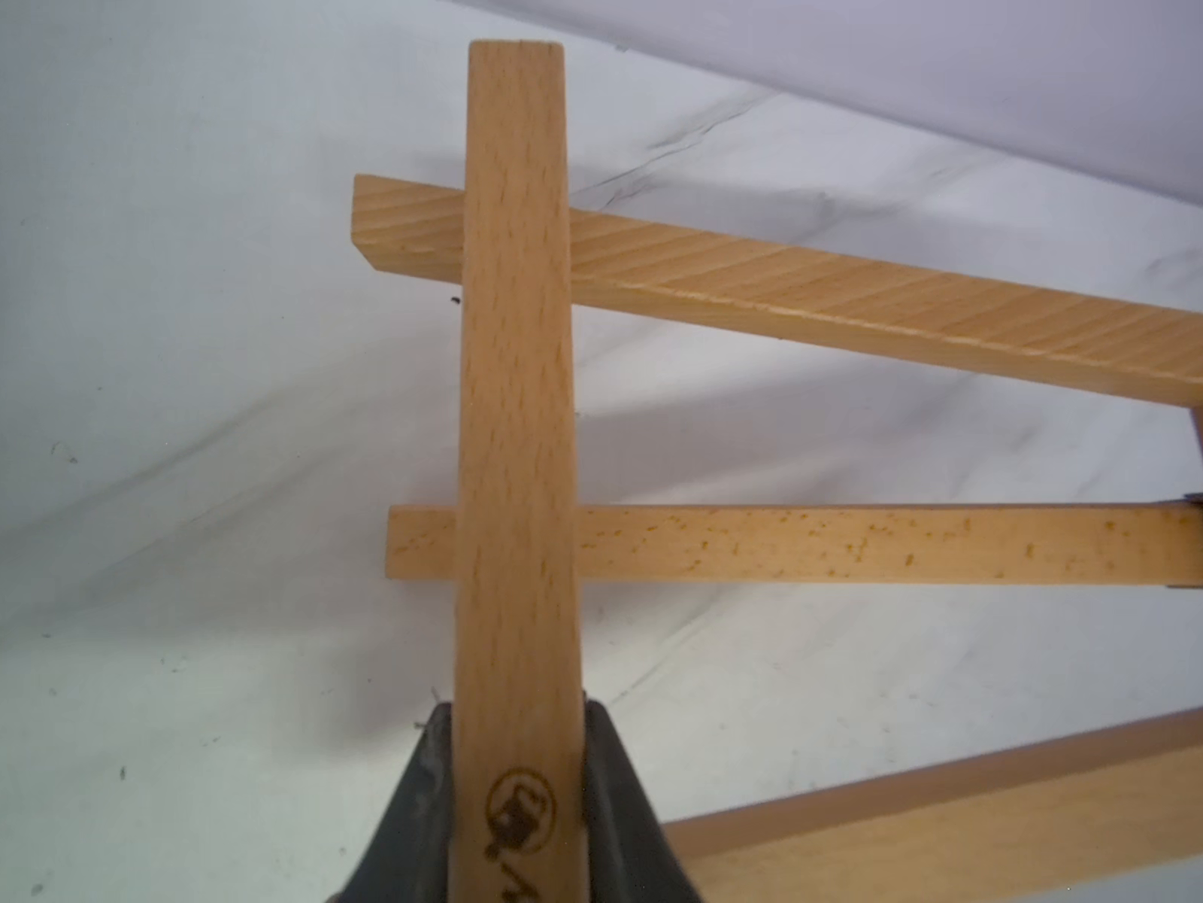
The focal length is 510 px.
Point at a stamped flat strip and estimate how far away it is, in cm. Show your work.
Location: (518, 392)
Opposite edges: (459, 471), (577, 471)
Size in the image = 577 - 459 = 118 px
Real size ~ 2.0 cm
Depth = focal length * real size / size in the image = 510 * 2.0 / 118 = 8.6 cm
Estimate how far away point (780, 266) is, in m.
0.126
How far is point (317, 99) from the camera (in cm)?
18.0
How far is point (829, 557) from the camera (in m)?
0.122
